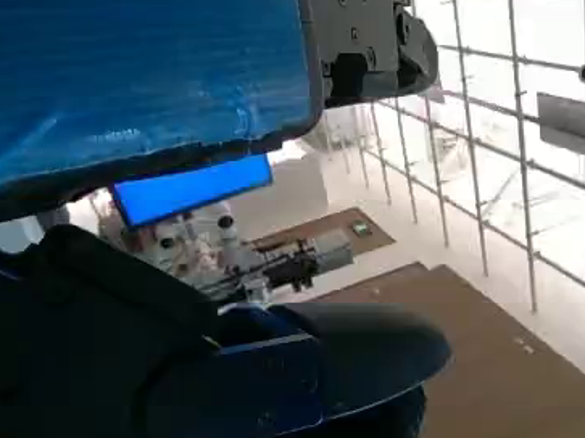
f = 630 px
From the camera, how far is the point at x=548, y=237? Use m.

Around 3.51 metres.

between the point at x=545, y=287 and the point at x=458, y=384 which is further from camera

Looks like the point at x=545, y=287.

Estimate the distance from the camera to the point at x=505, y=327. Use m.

3.12 metres, roughly.

